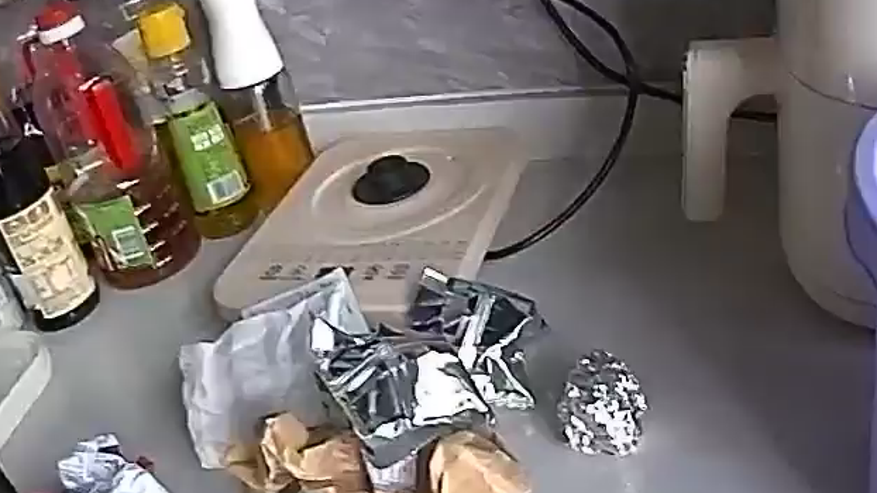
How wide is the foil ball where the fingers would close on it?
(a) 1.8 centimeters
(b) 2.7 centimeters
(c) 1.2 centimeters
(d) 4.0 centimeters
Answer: (d) 4.0 centimeters
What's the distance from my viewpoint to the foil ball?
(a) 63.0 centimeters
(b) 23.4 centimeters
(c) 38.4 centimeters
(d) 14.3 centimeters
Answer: (c) 38.4 centimeters
